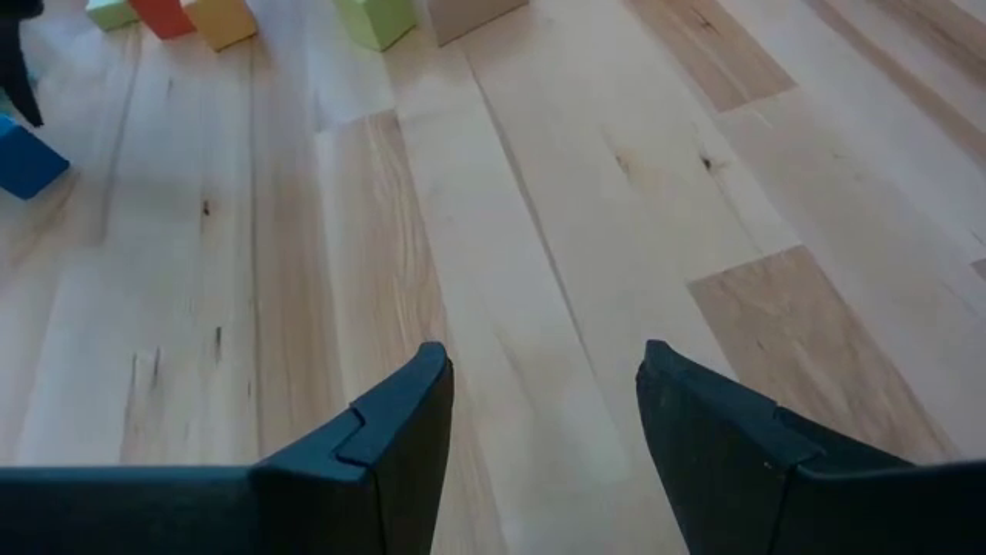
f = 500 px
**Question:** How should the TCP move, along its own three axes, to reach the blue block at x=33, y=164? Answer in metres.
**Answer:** 0.261 m left, 0.024 m up, 0.174 m forward

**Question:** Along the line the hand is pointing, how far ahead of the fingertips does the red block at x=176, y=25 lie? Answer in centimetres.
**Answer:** approximately 26.5 cm

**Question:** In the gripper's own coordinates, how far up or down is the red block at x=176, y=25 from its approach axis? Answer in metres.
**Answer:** 0.103 m up

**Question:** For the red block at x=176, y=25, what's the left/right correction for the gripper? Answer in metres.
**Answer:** 0.222 m left

